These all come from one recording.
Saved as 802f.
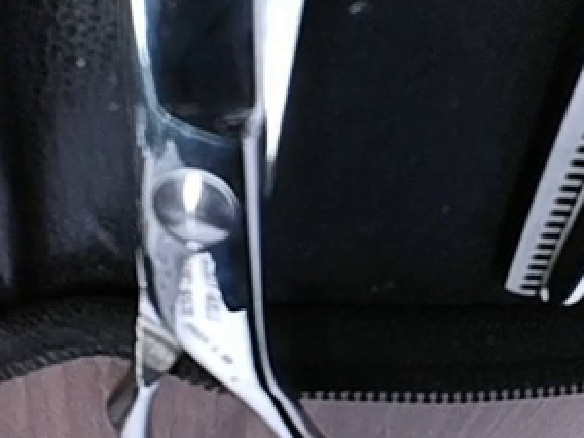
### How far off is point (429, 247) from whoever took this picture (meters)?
About 0.085 m

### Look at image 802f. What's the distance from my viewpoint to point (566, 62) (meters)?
About 0.064 m

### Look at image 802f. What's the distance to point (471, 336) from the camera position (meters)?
About 0.095 m

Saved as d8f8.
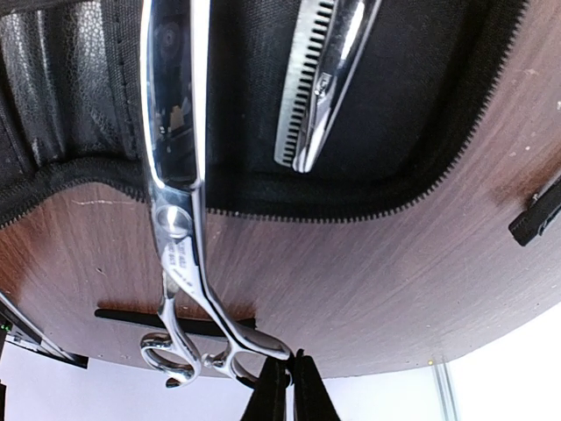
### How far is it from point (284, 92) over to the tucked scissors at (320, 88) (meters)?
About 0.008 m

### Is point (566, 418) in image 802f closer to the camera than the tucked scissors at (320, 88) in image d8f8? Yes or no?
No

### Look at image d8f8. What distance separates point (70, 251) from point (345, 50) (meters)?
About 0.146 m

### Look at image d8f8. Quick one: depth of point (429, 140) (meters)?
About 0.073 m

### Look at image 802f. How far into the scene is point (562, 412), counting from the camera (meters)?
About 0.135 m

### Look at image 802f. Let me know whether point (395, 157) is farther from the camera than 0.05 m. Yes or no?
Yes

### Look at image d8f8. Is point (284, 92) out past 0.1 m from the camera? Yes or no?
No

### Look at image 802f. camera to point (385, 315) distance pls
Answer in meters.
About 0.094 m

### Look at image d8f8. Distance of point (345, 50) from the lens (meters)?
About 0.055 m

